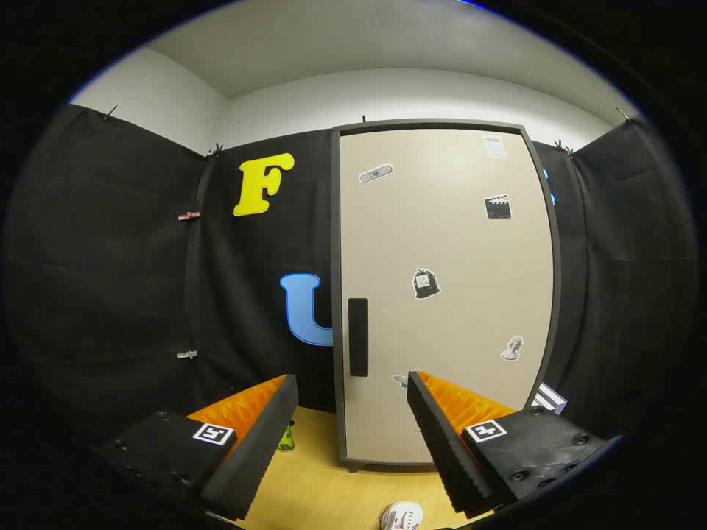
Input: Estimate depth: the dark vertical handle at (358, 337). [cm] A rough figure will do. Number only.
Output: 40
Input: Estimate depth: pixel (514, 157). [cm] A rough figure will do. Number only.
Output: 34
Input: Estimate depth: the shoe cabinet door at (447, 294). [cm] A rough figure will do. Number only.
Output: 36
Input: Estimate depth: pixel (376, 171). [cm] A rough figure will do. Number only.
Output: 40
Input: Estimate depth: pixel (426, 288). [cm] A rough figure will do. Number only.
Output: 37
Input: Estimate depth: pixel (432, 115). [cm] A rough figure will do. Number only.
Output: 88
